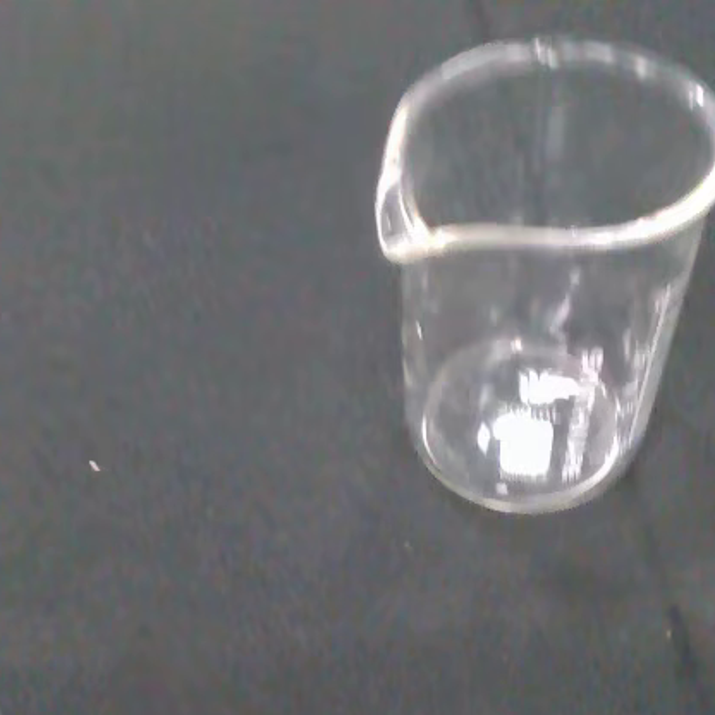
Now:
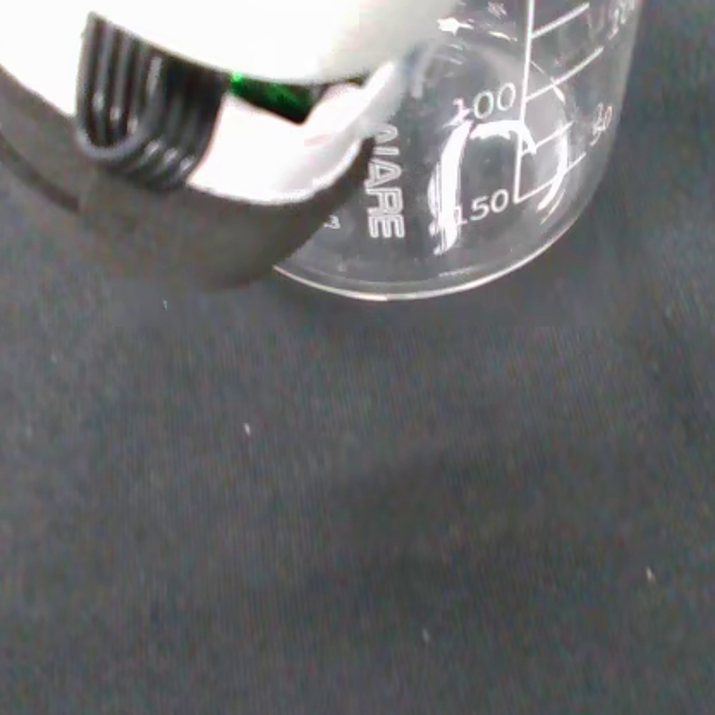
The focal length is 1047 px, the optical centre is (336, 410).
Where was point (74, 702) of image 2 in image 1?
[316, 685]
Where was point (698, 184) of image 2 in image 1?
[662, 423]
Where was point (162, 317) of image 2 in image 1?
[355, 479]
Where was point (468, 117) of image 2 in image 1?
[536, 396]
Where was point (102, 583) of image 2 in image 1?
[327, 625]
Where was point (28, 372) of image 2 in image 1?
[281, 506]
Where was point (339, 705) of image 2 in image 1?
[456, 696]
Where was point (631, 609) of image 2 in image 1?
[612, 657]
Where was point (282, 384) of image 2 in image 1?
[423, 522]
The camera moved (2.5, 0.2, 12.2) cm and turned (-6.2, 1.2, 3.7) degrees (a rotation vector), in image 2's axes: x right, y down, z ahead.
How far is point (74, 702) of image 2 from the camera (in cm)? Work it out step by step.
Same point in image 1: (316, 685)
Lens distortion: small
Corrected for the turn = (316, 685) rotated by (6.2, -1.2, -3.7) degrees = (309, 568)
Parallax in x = 309 - 74 = 235 px
Pixels from centre = 309 - 336 = -27 px
Depth = (focal length * move right - pixels from centre * move ahead) / parallax = (1047 * 2.5 - (-27) * 12.2) / 235 = (2617.5 - (-329.4)) / 235 = 2946.9 / 235 = 12.5 cm
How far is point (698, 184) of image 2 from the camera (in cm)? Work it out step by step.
Same point in image 1: (662, 423)
Lens distortion: small
Corrected for the turn = (662, 423) rotated by (6.2, -1.2, -3.7) degrees = (636, 289)
Parallax in y = 289 - 184 = 105 px
Pixels from centre = 289 - 410 = -121 px
Depth = (focal length * move down - pixels from centre * move ahead) / parallax = (1047 * 0.2 - (-121) * 12.2) / 105 = (209.4 - (-1476.2)) / 105 = 1685.6 / 105 = 16.1 cm
